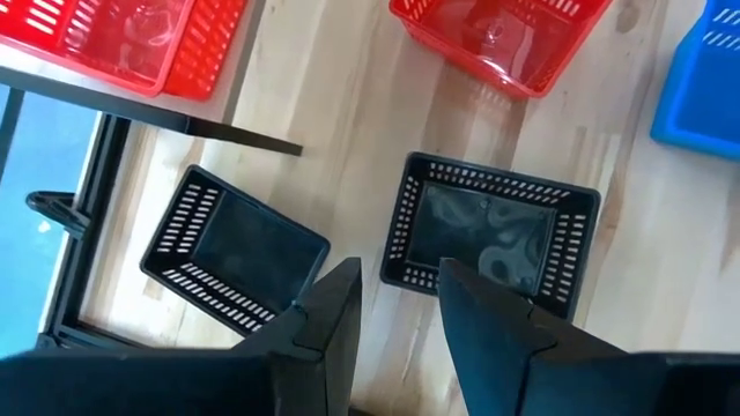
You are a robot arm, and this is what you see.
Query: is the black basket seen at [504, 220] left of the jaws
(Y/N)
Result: N.
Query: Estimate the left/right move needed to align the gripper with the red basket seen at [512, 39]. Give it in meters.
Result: About 0.125 meters to the right, I think.
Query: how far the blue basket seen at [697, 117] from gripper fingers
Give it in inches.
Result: roughly 14.6 inches
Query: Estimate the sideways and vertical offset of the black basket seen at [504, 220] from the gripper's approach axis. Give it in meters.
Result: It's 0.114 meters to the right and 0.073 meters down in the gripper's frame.
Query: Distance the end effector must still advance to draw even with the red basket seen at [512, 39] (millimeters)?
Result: 300 millimeters from the fingertips.
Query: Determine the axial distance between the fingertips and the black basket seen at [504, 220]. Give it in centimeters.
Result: I'd say 23.5 centimeters.
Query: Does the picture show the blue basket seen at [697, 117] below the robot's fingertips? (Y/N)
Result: N.
